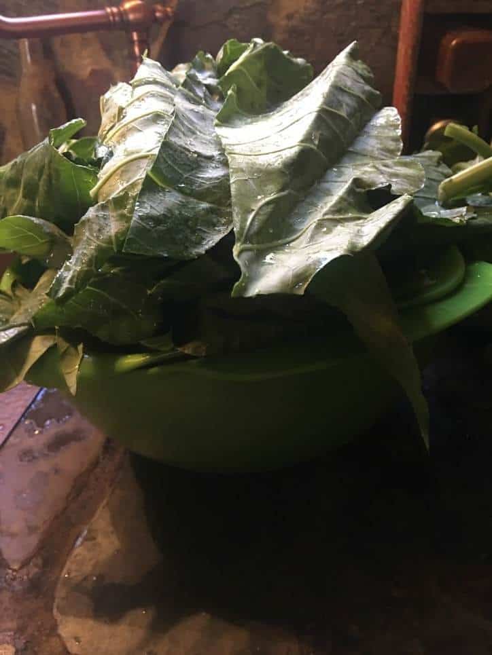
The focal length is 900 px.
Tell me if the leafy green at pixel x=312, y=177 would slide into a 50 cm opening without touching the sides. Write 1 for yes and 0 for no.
1
